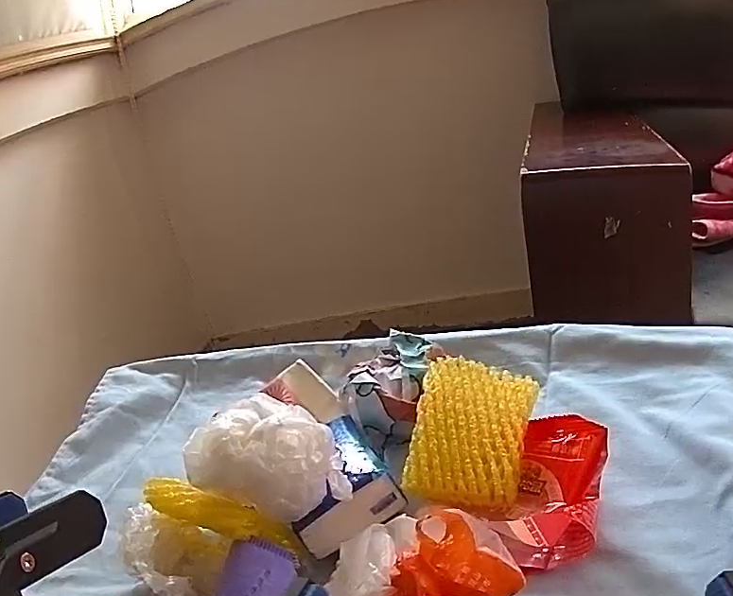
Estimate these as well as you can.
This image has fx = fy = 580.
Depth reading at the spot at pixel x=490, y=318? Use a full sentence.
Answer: In camera coordinates, the spot at pixel x=490, y=318 has a depth of 144 cm.
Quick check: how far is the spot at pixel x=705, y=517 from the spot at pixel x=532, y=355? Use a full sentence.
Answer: Going straight from the spot at pixel x=705, y=517 to the spot at pixel x=532, y=355 covers 17 cm.
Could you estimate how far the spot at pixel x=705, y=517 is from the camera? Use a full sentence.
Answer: Relative to the camera, the spot at pixel x=705, y=517 sits at a depth of 22 cm.
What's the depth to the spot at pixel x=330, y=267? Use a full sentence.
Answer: The camera sees the spot at pixel x=330, y=267 at a depth of 150 cm.
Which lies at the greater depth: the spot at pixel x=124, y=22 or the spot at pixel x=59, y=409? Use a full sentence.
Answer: Comparing how far the spot at pixel x=124, y=22 and the spot at pixel x=59, y=409 are from the camera, the farther is the spot at pixel x=124, y=22.
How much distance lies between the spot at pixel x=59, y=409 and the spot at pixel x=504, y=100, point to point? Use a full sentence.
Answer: The estimated distance from the spot at pixel x=504, y=100 to the spot at pixel x=59, y=409 is 112 cm.
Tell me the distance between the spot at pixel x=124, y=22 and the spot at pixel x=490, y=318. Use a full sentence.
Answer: Going straight from the spot at pixel x=124, y=22 to the spot at pixel x=490, y=318 covers 126 cm.
